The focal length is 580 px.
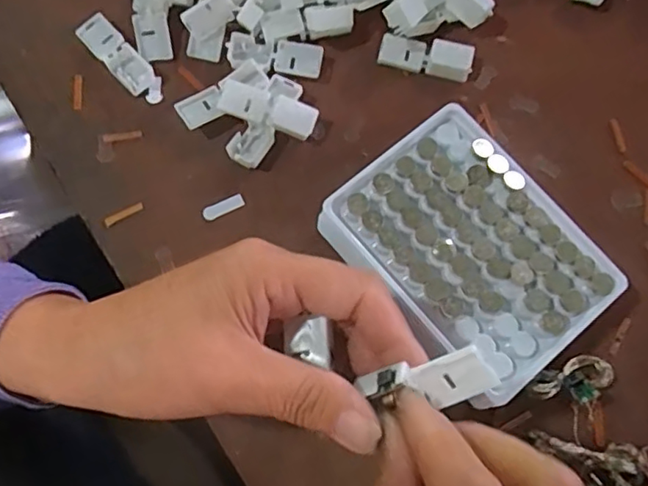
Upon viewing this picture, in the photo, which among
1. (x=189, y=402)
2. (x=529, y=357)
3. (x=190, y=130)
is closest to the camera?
(x=189, y=402)

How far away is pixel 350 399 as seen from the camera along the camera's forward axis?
0.215m

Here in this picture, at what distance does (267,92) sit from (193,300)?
0.536ft

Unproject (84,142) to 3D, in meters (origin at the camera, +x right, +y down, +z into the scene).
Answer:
(-0.141, -0.060, 0.344)

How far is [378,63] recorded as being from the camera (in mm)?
357

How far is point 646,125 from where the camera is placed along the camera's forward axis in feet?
1.158

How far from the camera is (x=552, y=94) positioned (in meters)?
0.358

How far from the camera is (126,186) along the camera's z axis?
1.095 feet

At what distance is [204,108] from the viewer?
0.339 meters

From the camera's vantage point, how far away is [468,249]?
29.6cm

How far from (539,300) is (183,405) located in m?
0.178

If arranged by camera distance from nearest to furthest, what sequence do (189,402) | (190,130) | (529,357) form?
1. (189,402)
2. (529,357)
3. (190,130)

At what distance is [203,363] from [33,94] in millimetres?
234

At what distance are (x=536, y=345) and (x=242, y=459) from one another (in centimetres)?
15.9

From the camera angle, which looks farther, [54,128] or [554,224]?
[54,128]

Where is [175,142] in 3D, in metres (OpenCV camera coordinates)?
(-0.086, -0.059, 0.338)

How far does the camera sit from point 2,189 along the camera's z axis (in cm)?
80.7

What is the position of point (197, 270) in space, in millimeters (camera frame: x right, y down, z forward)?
(-49, 11, 224)

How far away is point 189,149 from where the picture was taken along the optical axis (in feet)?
1.102

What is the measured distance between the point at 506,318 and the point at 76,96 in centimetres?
27.6

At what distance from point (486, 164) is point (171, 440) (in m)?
0.294

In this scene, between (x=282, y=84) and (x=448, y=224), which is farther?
(x=282, y=84)

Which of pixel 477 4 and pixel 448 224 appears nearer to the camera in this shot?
pixel 448 224
